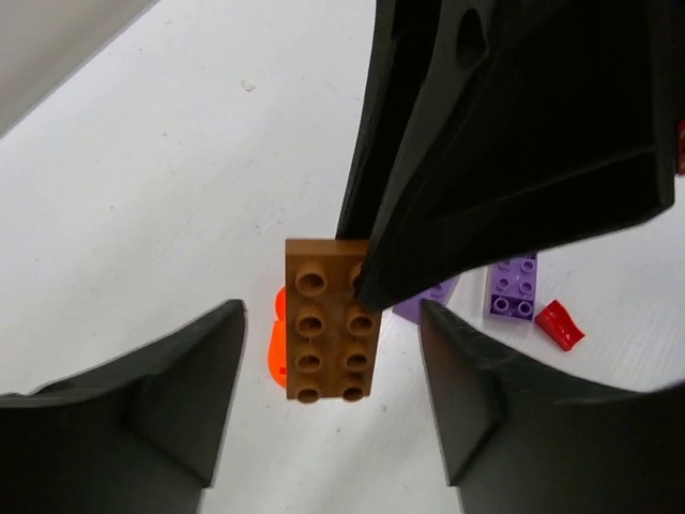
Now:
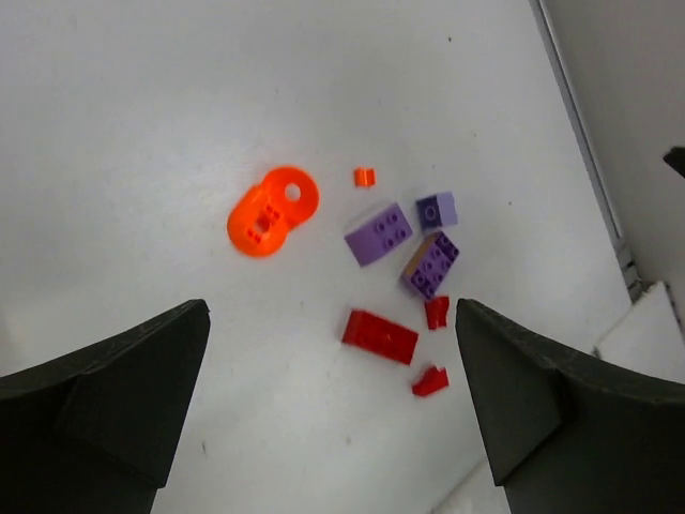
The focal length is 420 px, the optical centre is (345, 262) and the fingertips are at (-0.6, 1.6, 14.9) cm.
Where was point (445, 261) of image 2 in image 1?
[522, 263]
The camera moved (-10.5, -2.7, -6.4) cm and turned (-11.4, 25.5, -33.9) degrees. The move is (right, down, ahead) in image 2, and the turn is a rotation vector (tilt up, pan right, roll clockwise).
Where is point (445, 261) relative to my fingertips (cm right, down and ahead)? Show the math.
Match in image 1: (522, 263)
Lens distortion: small
Corrected for the turn = (522, 263) rotated by (11.4, -25.5, 33.9) degrees = (331, 225)
Parallax in x = 331 - 445 = -114 px
Pixels from centre = 331 - 345 = -14 px
Depth = (focal length * move right - pixels from centre * move ahead) / parallax = (420 * (-10.5) - (-14) * (-6.4)) / (-114) = (-4410 - 89.6) / (-114) = -4499.6 / (-114) = 39.5 cm
Right of the camera = (x - centre x) * depth / focal length = (445 - 345) * 39.5 / 420 = 9.4 cm
Down from the camera = (y - centre y) * depth / focal length = (261 - 262) * 39.5 / 420 = -0.1 cm
From the fingertips = (right, down, depth) - fingertips = (9.4, -0.1, 39.5) - (-0.6, 1.6, 14.9) = (10.0, -1.7, 24.6) cm
Would the fingertips close on that exact spot? no
